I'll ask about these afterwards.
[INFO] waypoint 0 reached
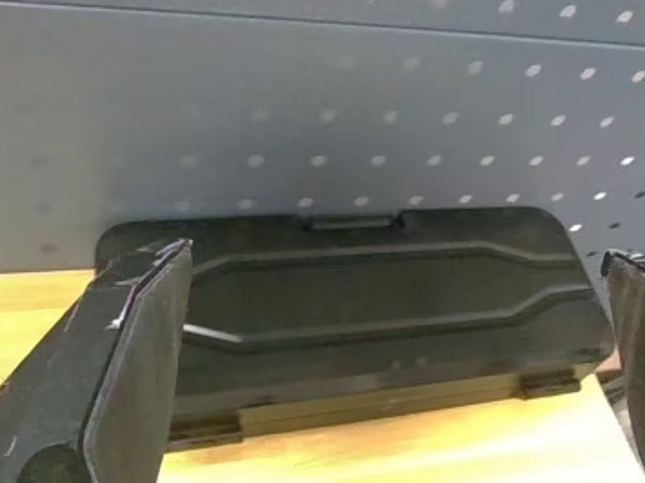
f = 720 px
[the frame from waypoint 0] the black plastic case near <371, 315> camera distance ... 11 in
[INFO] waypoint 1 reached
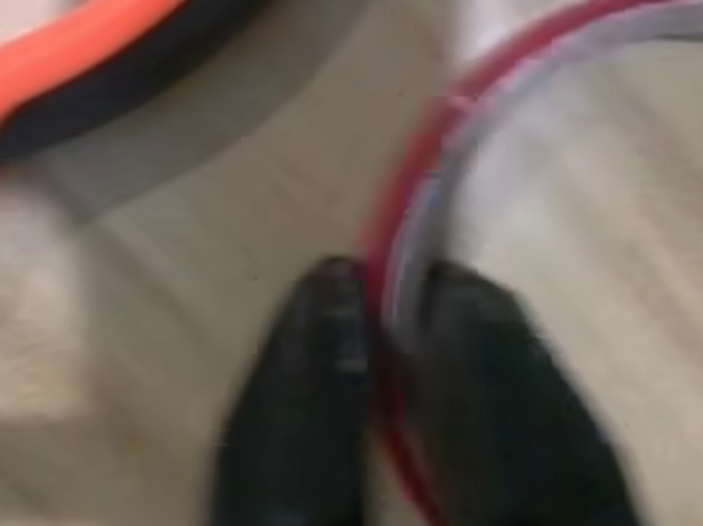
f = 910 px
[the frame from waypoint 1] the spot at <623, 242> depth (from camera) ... 5 in
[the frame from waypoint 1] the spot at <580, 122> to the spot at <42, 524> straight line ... 4 in
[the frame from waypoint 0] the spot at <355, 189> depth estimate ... 11 in
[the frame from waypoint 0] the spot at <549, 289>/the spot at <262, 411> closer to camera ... the spot at <262, 411>
